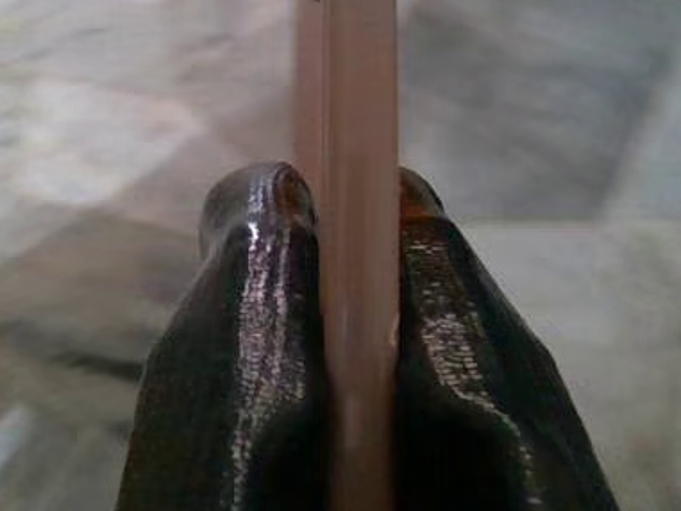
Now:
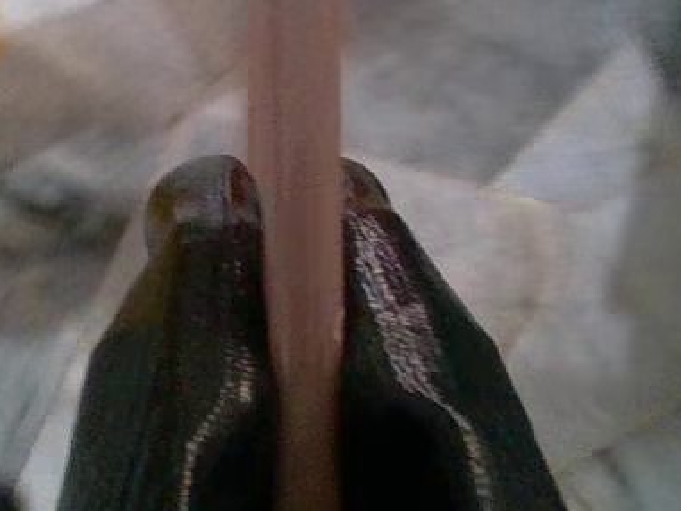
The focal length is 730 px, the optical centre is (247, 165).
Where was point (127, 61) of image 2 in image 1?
[192, 191]
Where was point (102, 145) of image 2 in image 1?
hidden
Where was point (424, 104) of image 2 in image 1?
[506, 151]
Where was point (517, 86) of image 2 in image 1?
[596, 105]
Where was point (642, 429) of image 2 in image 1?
out of view
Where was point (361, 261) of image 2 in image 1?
on the gripper
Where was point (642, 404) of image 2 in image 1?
out of view
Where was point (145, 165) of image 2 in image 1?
hidden
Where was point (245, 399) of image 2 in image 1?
on the gripper
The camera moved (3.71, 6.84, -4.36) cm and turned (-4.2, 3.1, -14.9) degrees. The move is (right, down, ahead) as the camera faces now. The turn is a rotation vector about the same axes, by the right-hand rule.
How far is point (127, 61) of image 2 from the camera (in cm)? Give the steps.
Match in image 1: (192, 191)
Lens distortion: small
Without the rotation = (192, 191) rotated by (4.2, -3.1, 14.9) degrees = (155, 118)
Parallax in y = 118 - 61 = 57 px
Pixels from centre = 118 - 165 = -47 px
Depth = (focal length * move down - pixels from centre * move ahead) / parallax = (730 * 6.84 - (-47) * (-4.36)) / 57 = (4993.2 - 204.92) / 57 = 4788.28 / 57 = 84.0 cm
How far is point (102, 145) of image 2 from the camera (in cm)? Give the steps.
Match in image 1: hidden, so can't triangulate
Estimated depth ~ 79.6 cm
